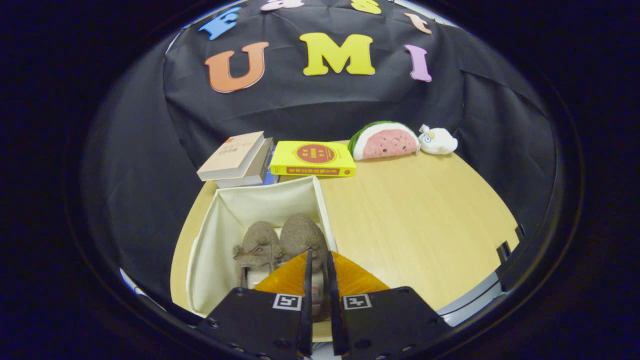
The spot at pixel <332, 219> sits 39.1 cm from the camera.
In camera coordinates, the spot at pixel <344, 153> has a depth of 56.5 cm.
In camera coordinates, the spot at pixel <324, 100> has a depth of 69.1 cm.
